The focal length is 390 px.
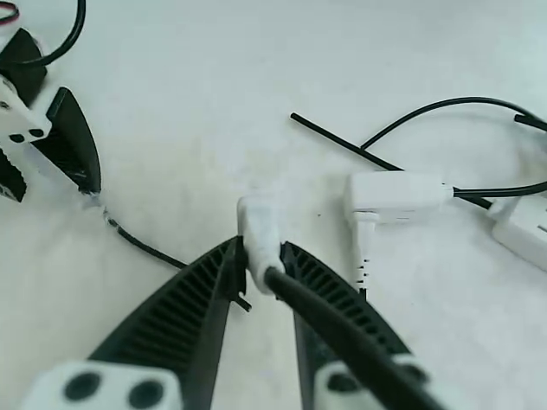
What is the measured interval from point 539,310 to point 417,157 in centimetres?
10.6

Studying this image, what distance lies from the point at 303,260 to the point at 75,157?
13.9cm

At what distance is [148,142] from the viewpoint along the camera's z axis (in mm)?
269

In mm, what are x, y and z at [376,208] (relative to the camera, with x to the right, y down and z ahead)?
(53, 2, 205)

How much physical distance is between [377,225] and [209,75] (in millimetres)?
169

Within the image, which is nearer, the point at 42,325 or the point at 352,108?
the point at 42,325

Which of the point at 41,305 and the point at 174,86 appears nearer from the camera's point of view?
the point at 41,305

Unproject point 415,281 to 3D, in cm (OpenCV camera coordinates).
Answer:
(7.6, 4.1, 21.2)

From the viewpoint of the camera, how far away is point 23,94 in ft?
0.552

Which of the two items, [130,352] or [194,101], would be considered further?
[194,101]

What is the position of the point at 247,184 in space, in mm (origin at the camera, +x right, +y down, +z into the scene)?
(-17, -13, 247)

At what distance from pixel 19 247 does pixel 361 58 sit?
0.266m

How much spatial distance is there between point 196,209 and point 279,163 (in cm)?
6.0

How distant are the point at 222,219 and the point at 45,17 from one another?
0.272 metres

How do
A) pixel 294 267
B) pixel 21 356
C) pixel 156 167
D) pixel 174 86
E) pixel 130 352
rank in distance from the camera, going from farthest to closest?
pixel 174 86
pixel 156 167
pixel 21 356
pixel 294 267
pixel 130 352

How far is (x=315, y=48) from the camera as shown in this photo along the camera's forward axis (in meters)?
0.307

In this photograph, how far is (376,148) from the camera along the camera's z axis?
25.6cm

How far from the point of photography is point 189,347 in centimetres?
8.7

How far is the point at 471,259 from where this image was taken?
216 mm

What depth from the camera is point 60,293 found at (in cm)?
21.8

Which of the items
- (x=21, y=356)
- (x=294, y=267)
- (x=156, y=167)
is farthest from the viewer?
(x=156, y=167)

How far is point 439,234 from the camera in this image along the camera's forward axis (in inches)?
8.82

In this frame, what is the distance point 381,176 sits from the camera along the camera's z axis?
0.211 meters
